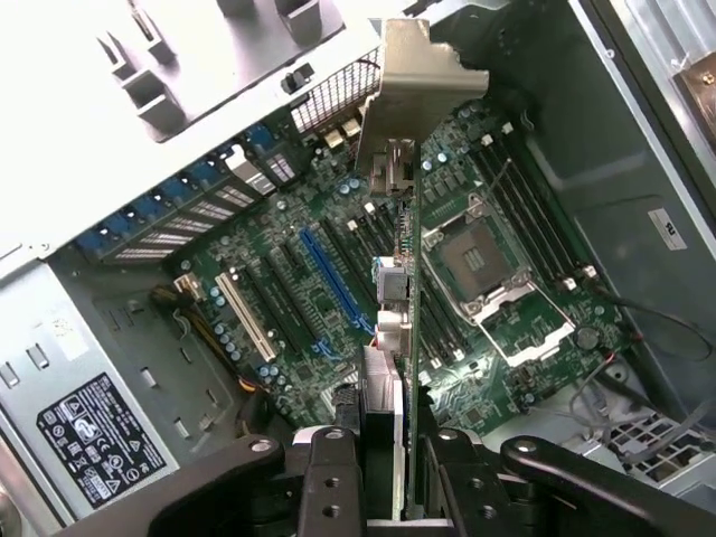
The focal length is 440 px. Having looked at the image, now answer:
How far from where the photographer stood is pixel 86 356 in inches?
9.79

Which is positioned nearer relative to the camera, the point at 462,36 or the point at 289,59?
the point at 462,36

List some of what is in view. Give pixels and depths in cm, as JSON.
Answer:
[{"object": "CPU socket", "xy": [481, 262], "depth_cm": 39.3}]

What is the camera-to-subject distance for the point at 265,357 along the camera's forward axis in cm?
37.9

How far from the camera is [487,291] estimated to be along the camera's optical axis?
15.44 inches

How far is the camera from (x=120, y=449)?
9.87 inches

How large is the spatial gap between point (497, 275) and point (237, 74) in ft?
0.98

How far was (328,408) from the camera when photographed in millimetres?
396

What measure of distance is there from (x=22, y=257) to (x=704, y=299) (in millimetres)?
418

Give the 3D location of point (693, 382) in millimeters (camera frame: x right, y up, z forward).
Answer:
(275, -88, 356)

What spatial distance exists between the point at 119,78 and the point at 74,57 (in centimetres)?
6.3

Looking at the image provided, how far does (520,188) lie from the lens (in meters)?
0.39

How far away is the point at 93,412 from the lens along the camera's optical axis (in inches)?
9.83

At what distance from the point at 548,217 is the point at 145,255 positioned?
33.9 centimetres

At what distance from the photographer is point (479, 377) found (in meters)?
0.40

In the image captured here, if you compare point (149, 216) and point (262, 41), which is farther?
point (262, 41)

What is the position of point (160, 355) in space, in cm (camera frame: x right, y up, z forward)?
(-13.6, -5.6, 30.4)

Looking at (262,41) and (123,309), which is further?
(262,41)
